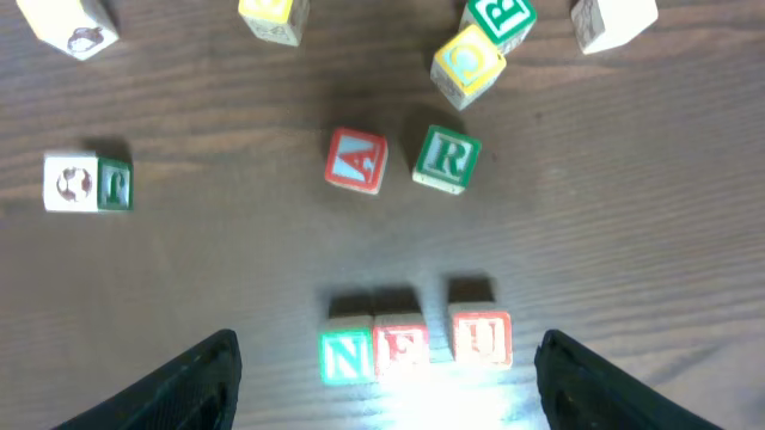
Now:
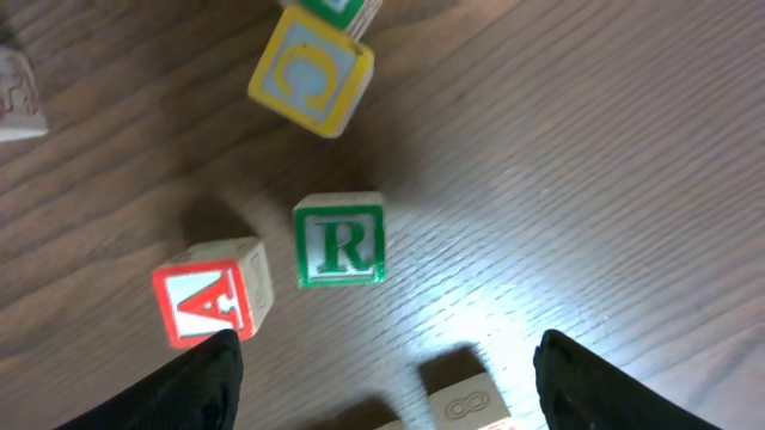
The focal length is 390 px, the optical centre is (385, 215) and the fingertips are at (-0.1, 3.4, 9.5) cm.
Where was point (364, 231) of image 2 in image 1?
[465, 153]
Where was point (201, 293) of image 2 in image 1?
[357, 152]
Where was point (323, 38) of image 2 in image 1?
[483, 45]
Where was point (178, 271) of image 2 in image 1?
[350, 134]
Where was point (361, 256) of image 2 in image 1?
[457, 167]
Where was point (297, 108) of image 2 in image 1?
[455, 72]
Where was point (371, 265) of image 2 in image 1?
[460, 175]
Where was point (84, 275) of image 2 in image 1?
[271, 131]
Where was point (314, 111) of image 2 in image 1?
[464, 78]
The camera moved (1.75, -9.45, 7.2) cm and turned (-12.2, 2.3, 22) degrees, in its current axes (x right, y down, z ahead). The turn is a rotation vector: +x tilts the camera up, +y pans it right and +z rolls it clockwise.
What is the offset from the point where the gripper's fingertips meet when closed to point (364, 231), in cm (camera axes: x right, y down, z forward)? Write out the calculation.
Same point in image 1: (465, 153)
Lens distortion: small
Corrected for the turn = (465, 153) rotated by (12.2, -2.3, -22) degrees = (407, 41)
Parallax in y = 41 - 231 = -190 px
Pixels from centre = 41 - 215 = -174 px
Depth = (focal length × move down - pixels from centre × move ahead) / parallax = (390 × (-9.45) - (-174) × 7.2) / (-190) = (-3685.5 - (-1252.8)) / (-190) = -2432.7 / (-190) = 12.8 cm
Right of the camera = (x - centre x) × depth / focal length = (364 - 385) × 12.8 / 390 = -0.7 cm
Down from the camera = (y - centre y) × depth / focal length = (231 - 215) × 12.8 / 390 = 0.5 cm
Offset = (right, down, depth) - fingertips = (-0.7, 0.5, 12.8) - (-0.1, 3.4, 9.5) = (-0.6, -2.9, 3.3) cm
Would closing now pinch that exact spot? no
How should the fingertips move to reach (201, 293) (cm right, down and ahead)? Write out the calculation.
Same point in image 1: (357, 152)
Lens distortion: small
Corrected for the turn = (357, 152) rotated by (12.2, -2.3, -22) degrees = (300, 84)
Parallax in y = 84 - 293 = -209 px
Pixels from centre = 84 - 215 = -131 px
Depth = (focal length × move down - pixels from centre × move ahead) / parallax = (390 × (-9.45) - (-131) × 7.2) / (-209) = (-3685.5 - (-943.2)) / (-209) = -2742.3 / (-209) = 13.1 cm
Right of the camera = (x - centre x) × depth / focal length = (201 - 385) × 13.1 / 390 = -6.2 cm
Down from the camera = (y - centre y) × depth / focal length = (293 - 215) × 13.1 / 390 = 2.6 cm
Offset = (right, down, depth) - fingertips = (-6.2, 2.6, 13.1) - (-0.1, 3.4, 9.5) = (-6.1, -0.8, 3.6) cm
Would closing now pinch that exact spot? no
